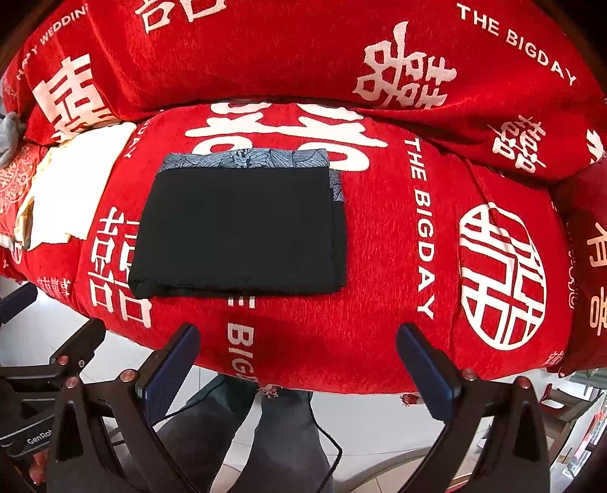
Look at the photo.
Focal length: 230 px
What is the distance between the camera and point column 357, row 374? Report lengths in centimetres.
30.6 centimetres
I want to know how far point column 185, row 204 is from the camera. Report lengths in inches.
11.1 inches
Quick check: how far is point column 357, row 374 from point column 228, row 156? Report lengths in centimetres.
36.4 centimetres
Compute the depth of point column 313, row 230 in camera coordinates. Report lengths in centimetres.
27.5 centimetres
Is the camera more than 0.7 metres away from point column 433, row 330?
Nope
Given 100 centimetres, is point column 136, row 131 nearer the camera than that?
Yep
